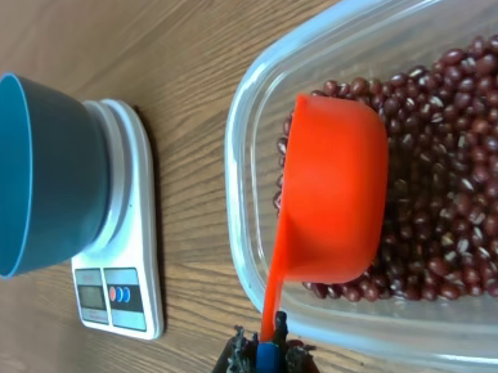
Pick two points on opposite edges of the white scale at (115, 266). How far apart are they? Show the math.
Physical span ≈ 21.0 cm
Edge pixels: (104, 101), (120, 333)
Span in the image = √((120 - 104)² + (333 - 101)²) = 233 px
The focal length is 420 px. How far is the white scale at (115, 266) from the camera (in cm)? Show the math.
Depth = focal length × physical span / span in the image = 420 × 21.0 / 233 = 37.9 cm
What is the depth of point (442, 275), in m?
0.15
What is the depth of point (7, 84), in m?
0.35
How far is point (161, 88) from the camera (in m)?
0.37
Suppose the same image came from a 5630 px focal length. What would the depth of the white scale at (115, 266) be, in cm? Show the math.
Depth = focal length × physical span / span in the image = 5630 × 21.0 / 233 = 507.4 cm
